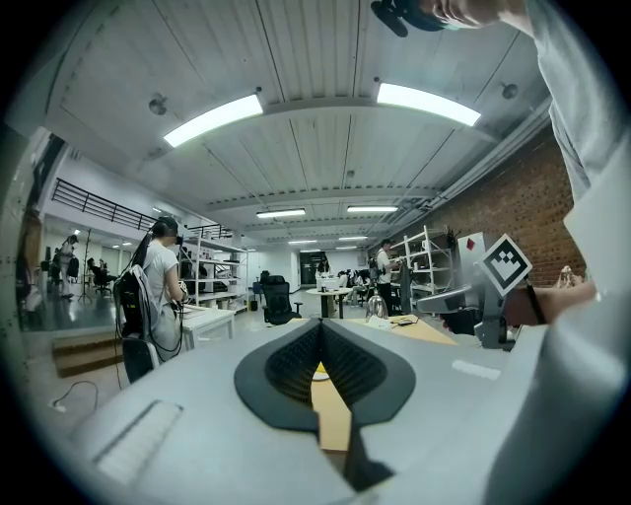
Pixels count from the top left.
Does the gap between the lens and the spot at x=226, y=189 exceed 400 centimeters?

no

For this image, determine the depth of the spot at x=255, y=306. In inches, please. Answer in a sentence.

The depth of the spot at x=255, y=306 is 160.7 inches.

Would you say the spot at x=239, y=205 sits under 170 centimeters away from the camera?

no

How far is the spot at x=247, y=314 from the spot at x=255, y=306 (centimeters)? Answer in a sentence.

Going straight from the spot at x=247, y=314 to the spot at x=255, y=306 covers 44.9 centimeters.

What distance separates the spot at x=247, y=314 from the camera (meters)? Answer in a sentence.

In this image, the depth of the spot at x=247, y=314 is roughly 3.642 meters.

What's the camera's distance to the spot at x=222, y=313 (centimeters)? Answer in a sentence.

The spot at x=222, y=313 sits 119.2 centimeters from the camera.

